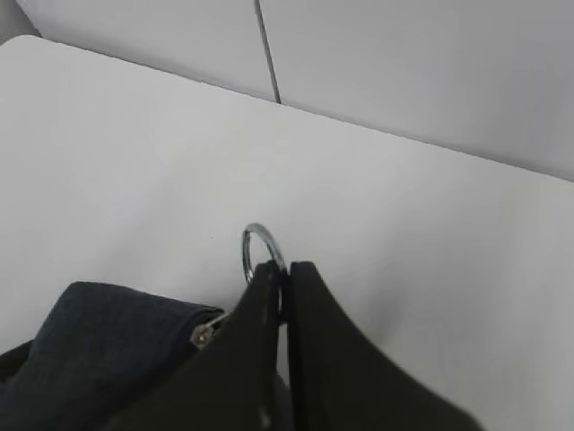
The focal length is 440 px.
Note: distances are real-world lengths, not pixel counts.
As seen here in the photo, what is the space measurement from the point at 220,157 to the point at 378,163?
0.156 meters

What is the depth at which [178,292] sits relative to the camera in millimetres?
369

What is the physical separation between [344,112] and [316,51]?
0.238ft

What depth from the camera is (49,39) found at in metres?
0.614

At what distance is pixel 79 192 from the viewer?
0.445 metres

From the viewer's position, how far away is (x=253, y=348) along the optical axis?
0.253 ft

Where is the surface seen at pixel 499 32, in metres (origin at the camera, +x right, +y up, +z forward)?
(0.141, 0.112, 0.299)

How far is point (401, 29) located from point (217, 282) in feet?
0.806

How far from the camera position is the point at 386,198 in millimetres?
384

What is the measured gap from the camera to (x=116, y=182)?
0.445 m

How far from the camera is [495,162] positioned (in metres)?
0.387

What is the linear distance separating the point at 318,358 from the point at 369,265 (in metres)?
0.286

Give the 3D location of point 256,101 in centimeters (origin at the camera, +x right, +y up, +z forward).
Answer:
(-3.6, 10.5, 47.5)

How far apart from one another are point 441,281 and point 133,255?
0.262 meters

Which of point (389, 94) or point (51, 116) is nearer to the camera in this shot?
point (389, 94)

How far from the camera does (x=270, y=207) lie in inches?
15.64

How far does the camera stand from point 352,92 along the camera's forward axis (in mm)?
411

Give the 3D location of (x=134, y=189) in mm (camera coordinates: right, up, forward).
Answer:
(-153, 10, 436)

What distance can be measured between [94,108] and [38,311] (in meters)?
0.238

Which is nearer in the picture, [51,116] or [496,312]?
[496,312]

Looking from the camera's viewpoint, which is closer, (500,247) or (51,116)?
(500,247)
